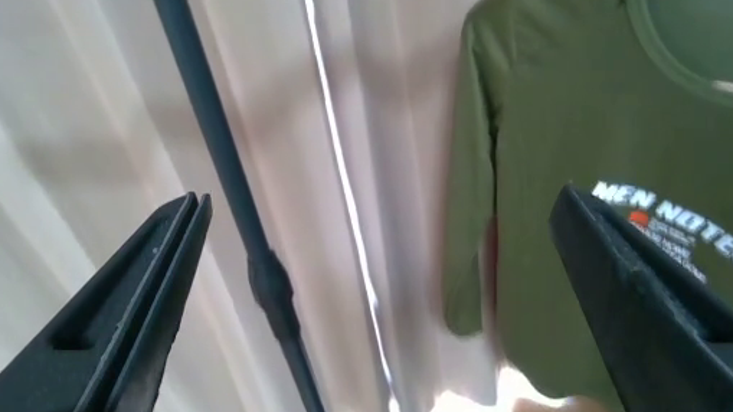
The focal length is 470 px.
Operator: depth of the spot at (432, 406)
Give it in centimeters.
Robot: Around 93.9 centimeters
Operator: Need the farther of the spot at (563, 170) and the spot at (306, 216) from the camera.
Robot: The spot at (306, 216)
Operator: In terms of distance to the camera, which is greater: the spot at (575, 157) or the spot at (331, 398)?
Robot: The spot at (331, 398)
